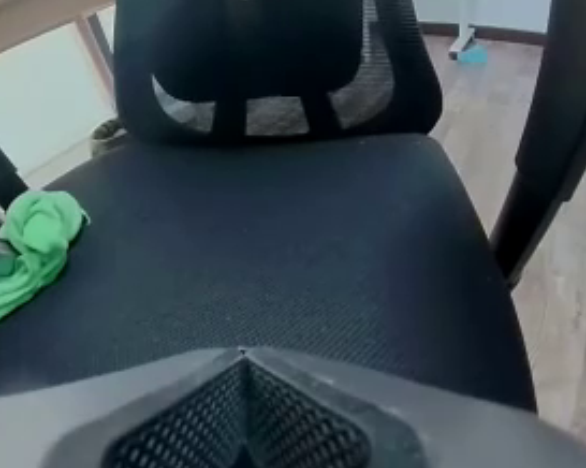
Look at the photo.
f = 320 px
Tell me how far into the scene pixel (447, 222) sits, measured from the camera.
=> 203 millimeters
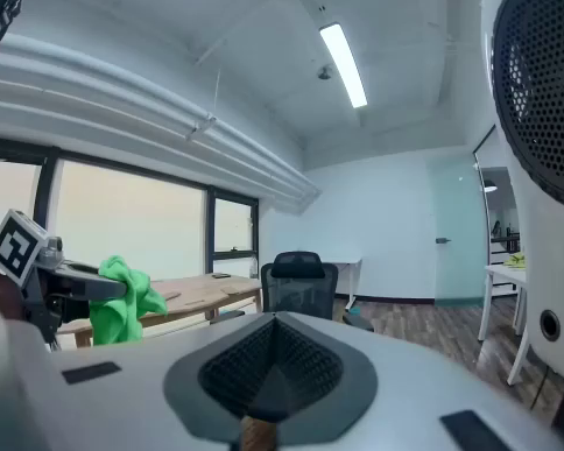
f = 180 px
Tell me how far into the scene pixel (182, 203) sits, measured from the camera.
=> 1935 millimeters
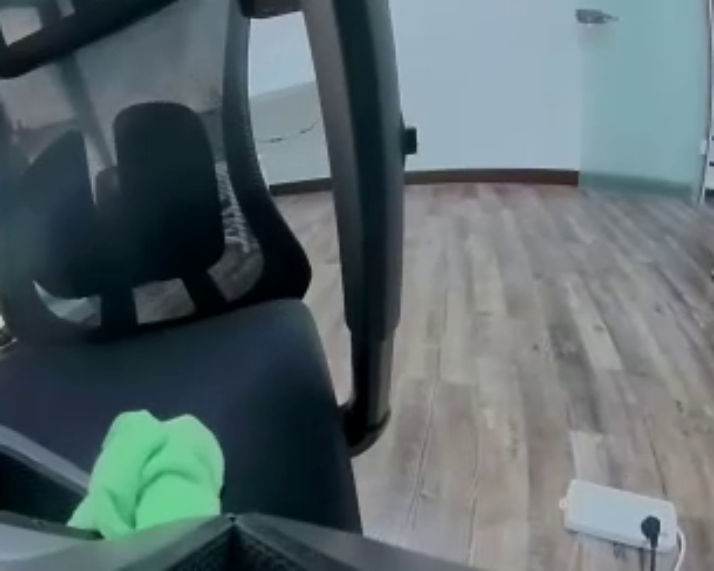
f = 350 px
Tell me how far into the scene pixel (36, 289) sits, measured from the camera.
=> 378 millimeters
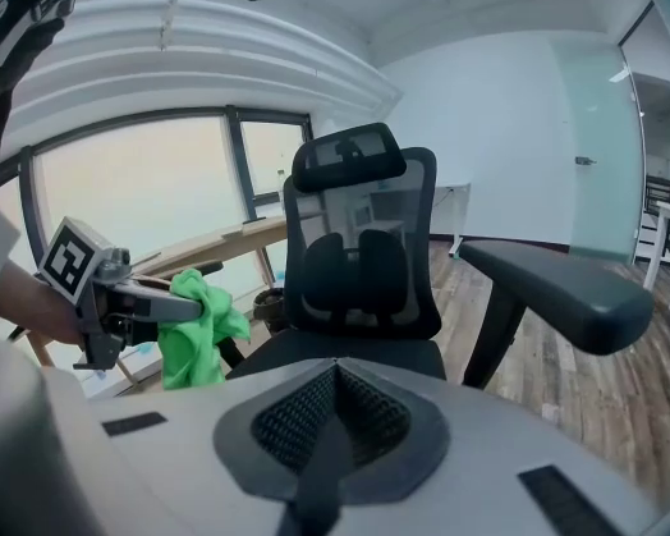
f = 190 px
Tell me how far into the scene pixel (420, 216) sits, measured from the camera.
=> 470 millimeters
